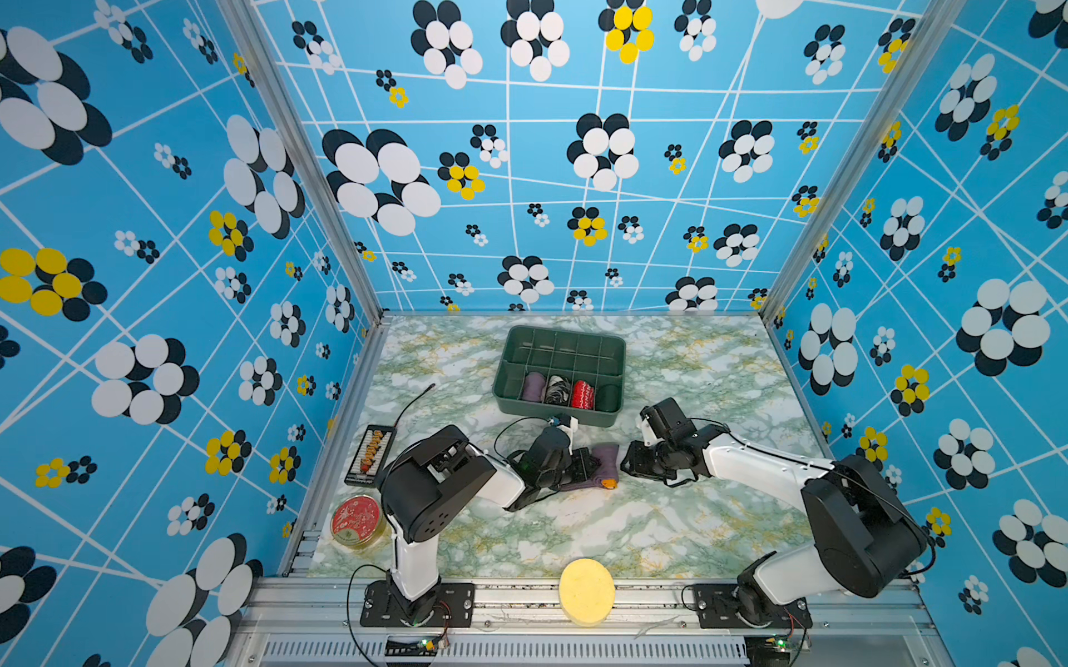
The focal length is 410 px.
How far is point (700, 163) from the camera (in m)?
0.92
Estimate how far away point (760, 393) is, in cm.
105.1
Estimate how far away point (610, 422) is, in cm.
98.6
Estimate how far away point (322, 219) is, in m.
0.98
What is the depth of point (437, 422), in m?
1.00
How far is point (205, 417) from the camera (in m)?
0.66
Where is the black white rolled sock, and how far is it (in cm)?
(558, 389), 97.8 cm
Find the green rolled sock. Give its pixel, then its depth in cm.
(607, 392), 98.7 cm
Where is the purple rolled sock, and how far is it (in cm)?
(534, 381), 99.8 cm
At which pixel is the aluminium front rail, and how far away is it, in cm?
(317, 622), 73.6 cm
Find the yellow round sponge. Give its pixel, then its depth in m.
(587, 590), 0.737 m
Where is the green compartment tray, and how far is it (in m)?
(579, 372), 1.008 m
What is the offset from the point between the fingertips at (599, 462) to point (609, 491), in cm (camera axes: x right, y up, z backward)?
1.8, -5.5, 2.8
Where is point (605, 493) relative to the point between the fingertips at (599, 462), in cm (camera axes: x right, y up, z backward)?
0.9, -5.9, 3.3
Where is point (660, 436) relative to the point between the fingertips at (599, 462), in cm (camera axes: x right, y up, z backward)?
9.1, 9.3, 16.5
